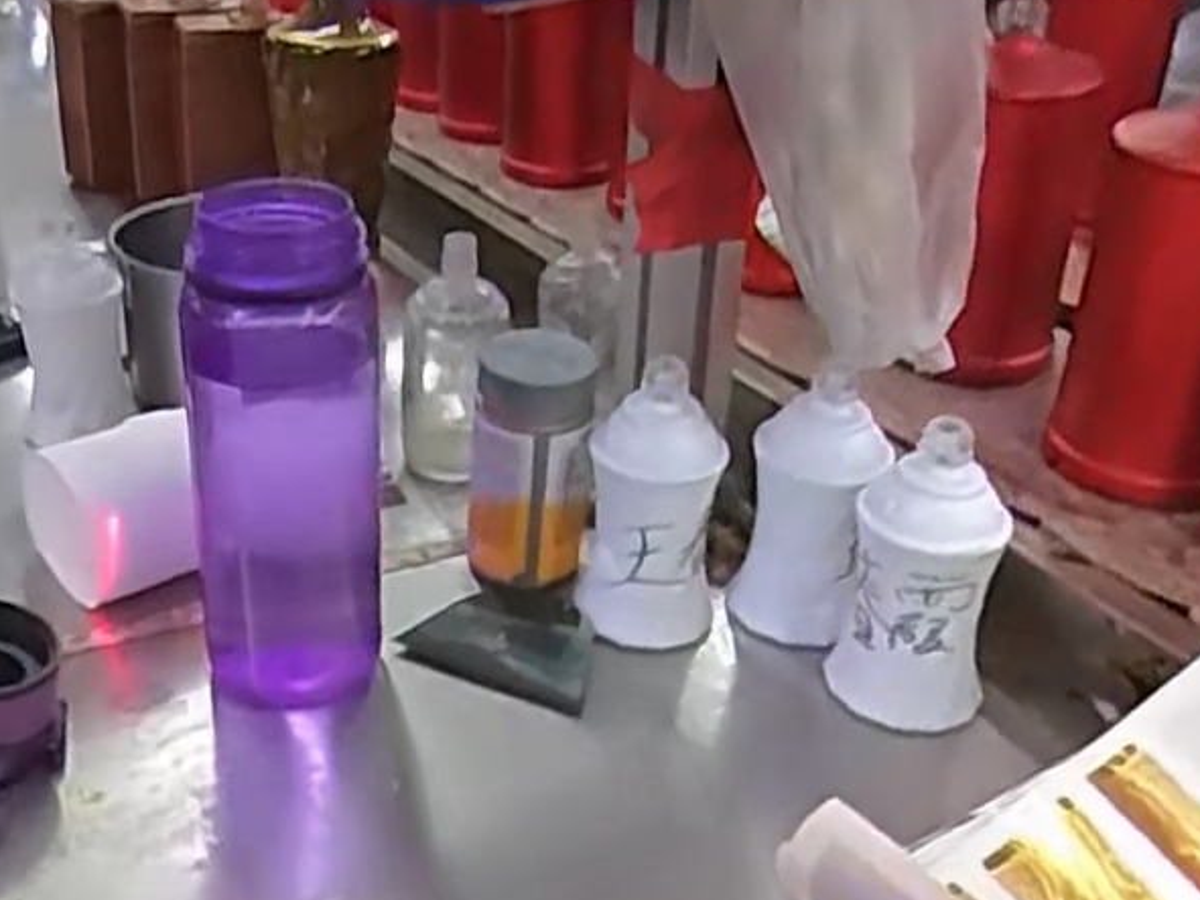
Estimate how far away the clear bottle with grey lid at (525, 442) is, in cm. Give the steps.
Edges: (538, 326), (525, 589)
True span ≈ 11.6 cm
Apparent span = √((538 − 525)² + (589 − 326)²) = 263 px
Focal length ≈ 1350 px
Distance from the camera = focal length × true span ÷ apparent span = 1350 × 11.6 ÷ 263 = 59.5 cm
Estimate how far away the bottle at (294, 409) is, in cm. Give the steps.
Edges: (281, 176), (287, 708)
True span ≈ 20.6 cm
Apparent span = √((287 − 281)² + (708 − 176)²) = 532 px
Distance from the camera = focal length × true span ÷ apparent span = 1350 × 20.6 ÷ 532 = 52.3 cm
